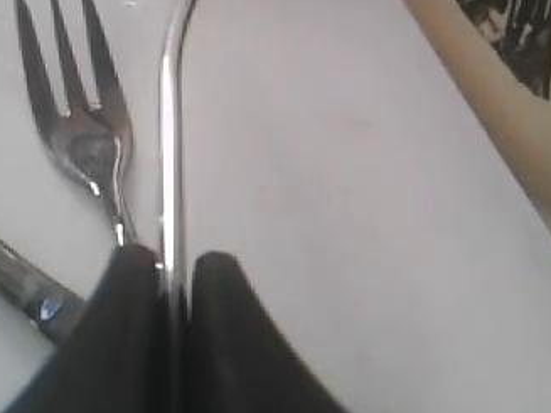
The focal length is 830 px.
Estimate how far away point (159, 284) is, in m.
0.105
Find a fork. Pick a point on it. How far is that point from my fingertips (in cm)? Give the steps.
Where the fingertips would meet: pixel (187, 344), depth ≈ 12.0 cm
Fork: pixel (88, 140), depth ≈ 20.1 cm
Ahead = object depth - fingertip depth = 20.1 - 12.0 = 8.1 cm
Right of the fingertips ≈ -2.4 cm
Down from the fingertips ≈ -2.8 cm
Total distance = √(ahead² + right² + down²) = √(8.1² + (-2.4)² + (-2.8)²) = 8.9 cm
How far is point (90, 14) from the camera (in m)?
0.215
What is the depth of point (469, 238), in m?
0.219
